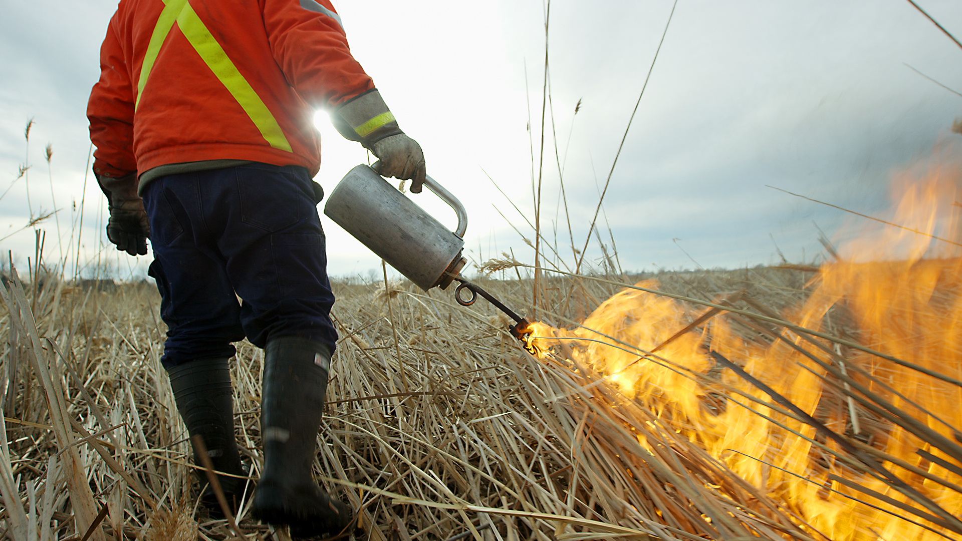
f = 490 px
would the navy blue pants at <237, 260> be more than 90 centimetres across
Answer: no
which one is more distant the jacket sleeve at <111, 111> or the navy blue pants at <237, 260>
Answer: the jacket sleeve
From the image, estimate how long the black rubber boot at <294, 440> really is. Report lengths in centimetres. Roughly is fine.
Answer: 35 centimetres
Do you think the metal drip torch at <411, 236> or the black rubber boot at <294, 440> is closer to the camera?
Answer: the black rubber boot
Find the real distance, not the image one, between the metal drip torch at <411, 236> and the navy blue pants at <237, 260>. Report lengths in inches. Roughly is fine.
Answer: 15 inches
